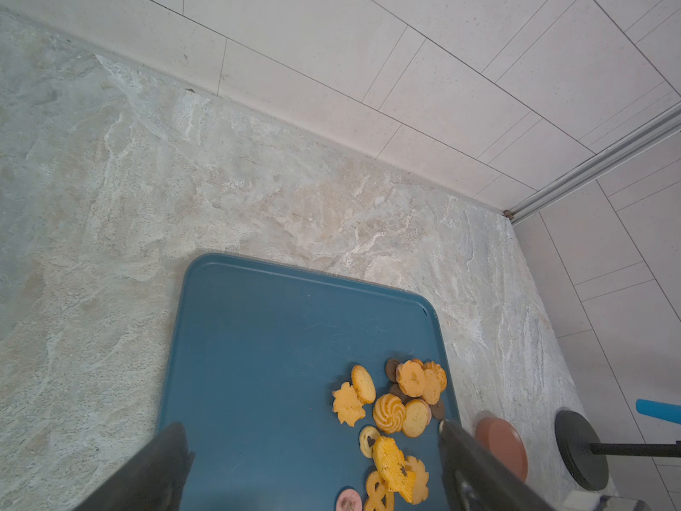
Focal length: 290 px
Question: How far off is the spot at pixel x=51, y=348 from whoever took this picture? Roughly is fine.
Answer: Approximately 8 in

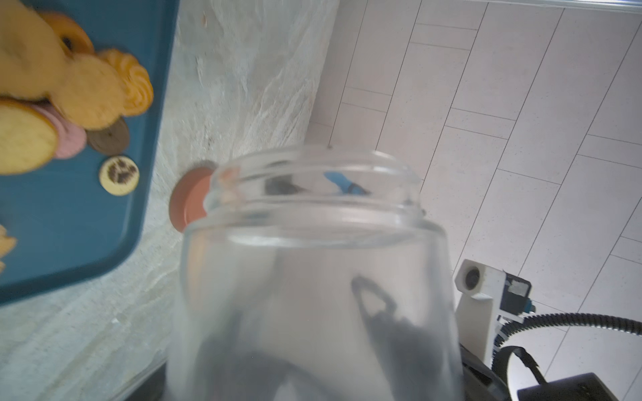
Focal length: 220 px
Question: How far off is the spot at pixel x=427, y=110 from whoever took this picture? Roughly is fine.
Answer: Approximately 20 in

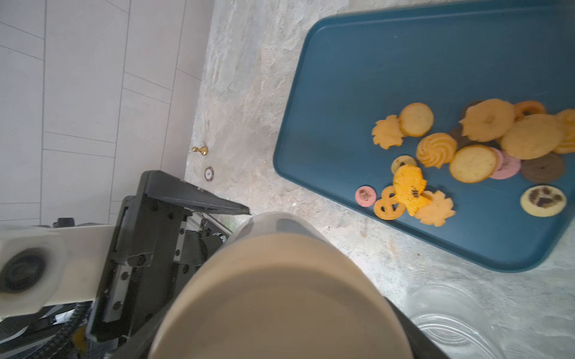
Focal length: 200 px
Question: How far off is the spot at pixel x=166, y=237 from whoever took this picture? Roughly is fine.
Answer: Approximately 7 in

